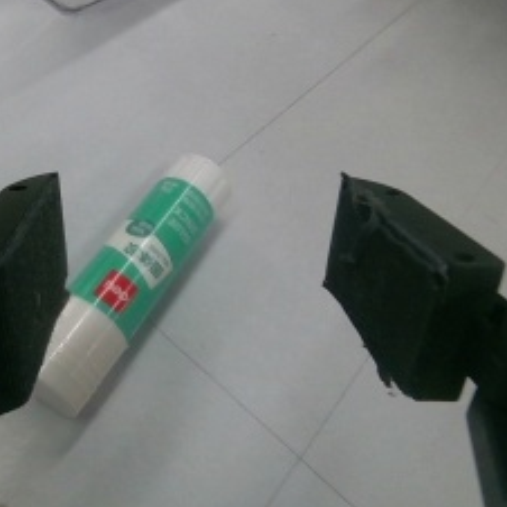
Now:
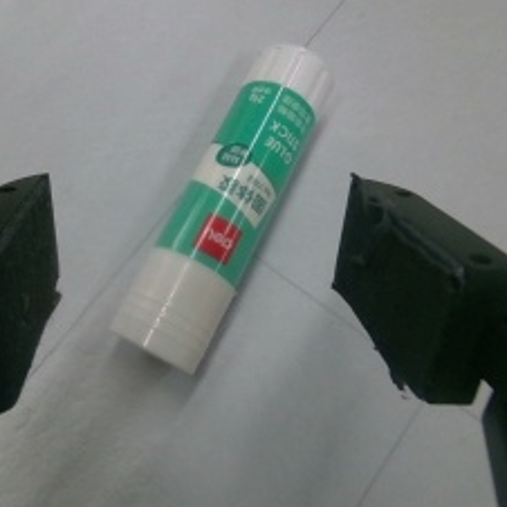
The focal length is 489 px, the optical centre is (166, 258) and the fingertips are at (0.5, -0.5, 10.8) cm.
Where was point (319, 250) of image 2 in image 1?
[210, 326]
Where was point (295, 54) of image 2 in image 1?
[200, 162]
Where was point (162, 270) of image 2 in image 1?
[68, 312]
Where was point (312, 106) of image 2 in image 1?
[211, 203]
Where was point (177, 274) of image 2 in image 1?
[79, 317]
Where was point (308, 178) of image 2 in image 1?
[206, 266]
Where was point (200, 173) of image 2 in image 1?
[112, 240]
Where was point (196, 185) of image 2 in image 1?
[107, 248]
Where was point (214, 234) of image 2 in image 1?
[114, 287]
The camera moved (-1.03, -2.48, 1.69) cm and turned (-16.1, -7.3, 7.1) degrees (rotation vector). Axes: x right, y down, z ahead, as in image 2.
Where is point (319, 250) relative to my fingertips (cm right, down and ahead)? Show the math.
Same point in image 1: (210, 326)
Lens distortion: small
Without the rotation = (210, 326) rotated by (16.1, 7.3, -7.1) degrees = (274, 178)
Shift in y = 178 - 250 = -72 px
Pixels from centre = 178 - 258 = -80 px
Depth = (focal length * move down - pixels from centre * move ahead) / shift = (489 * (-2.48) - (-80) * 1.69) / (-72) = (-1212.72 - (-135.2)) / (-72) = -1077.52 / (-72) = 15.0 cm
Right of the camera = (x - centre x) * depth / focal length = (319 - 166) * 15.0 / 489 = 4.7 cm
Down from the camera = (y - centre y) * depth / focal length = (250 - 258) * 15.0 / 489 = -0.2 cm
From the fingertips = (right, down, depth) - fingertips = (4.7, -0.2, 15.0) - (0.5, -0.5, 10.8) = (4.2, 0.3, 4.2) cm
Is that point where the fingertips would close? no
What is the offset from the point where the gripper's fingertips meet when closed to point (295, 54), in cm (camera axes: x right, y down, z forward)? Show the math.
Same point in image 1: (200, 162)
Lens distortion: small
Without the rotation = (200, 162) rotated by (16.1, 7.3, -7.1) degrees = (248, -5)
Shift in y = -5 - 54 = -59 px
Pixels from centre = -5 - 258 = -263 px
Depth = (focal length * move down - pixels from centre * move ahead) / shift = (489 * (-2.48) - (-263) * 1.69) / (-59) = (-1212.72 - (-444.47)) / (-59) = -768.25 / (-59) = 13.0 cm
Right of the camera = (x - centre x) * depth / focal length = (295 - 166) * 13.0 / 489 = 3.4 cm
Down from the camera = (y - centre y) * depth / focal length = (54 - 258) * 13.0 / 489 = -5.4 cm
From the fingertips = (right, down, depth) - fingertips = (3.4, -5.4, 13.0) - (0.5, -0.5, 10.8) = (2.9, -4.9, 2.2) cm
Is that point where the fingertips would close? no
